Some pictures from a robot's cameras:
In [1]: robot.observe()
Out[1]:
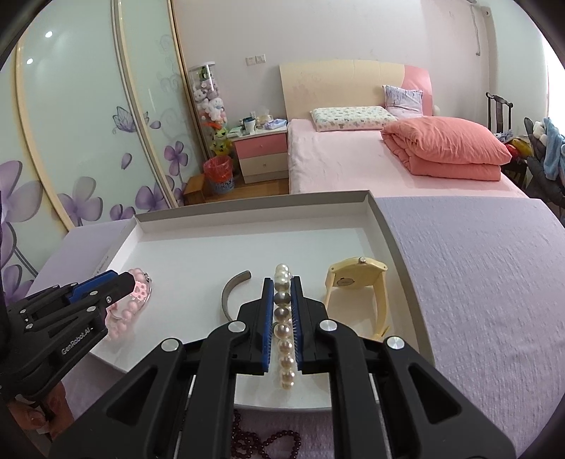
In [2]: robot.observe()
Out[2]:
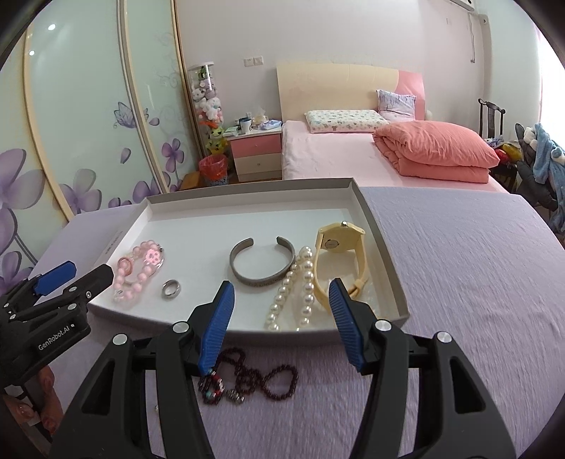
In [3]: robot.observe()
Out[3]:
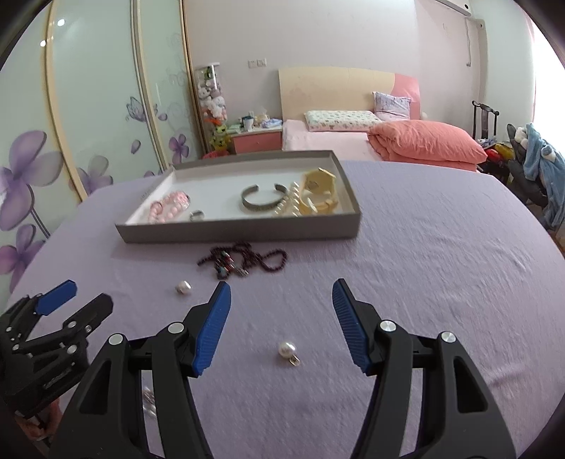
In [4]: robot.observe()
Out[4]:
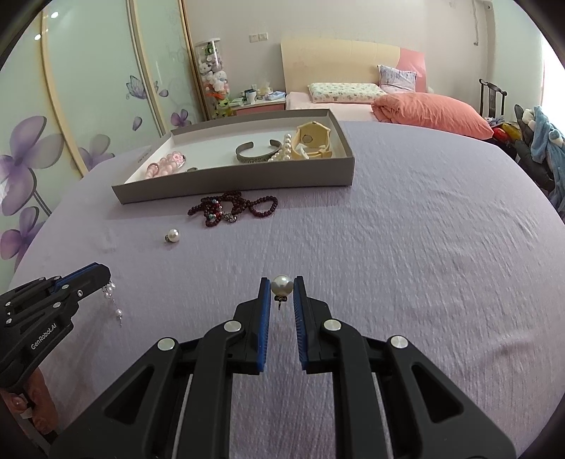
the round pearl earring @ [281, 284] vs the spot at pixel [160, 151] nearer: The round pearl earring @ [281, 284].
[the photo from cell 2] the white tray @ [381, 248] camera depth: 0.18 m.
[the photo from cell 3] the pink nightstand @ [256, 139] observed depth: 1.79 m.
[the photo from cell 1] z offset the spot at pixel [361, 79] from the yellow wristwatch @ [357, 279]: 1.32 m.
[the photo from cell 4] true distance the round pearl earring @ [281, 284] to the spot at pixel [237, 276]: 0.05 m.
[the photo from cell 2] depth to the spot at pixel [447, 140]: 0.78 m.
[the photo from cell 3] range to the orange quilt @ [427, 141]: 0.88 m.
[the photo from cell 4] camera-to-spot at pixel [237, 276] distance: 0.16 m.
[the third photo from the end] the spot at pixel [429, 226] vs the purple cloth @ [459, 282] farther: The spot at pixel [429, 226].
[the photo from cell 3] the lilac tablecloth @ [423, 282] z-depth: 0.17 m.
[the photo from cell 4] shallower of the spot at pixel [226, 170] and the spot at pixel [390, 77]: The spot at pixel [226, 170].
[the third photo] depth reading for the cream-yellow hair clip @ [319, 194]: 0.30 m.
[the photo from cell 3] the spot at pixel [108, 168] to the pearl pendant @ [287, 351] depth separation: 0.72 m.
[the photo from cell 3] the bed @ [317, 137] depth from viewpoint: 1.47 m.
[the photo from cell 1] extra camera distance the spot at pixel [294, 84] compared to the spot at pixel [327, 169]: 0.56 m.
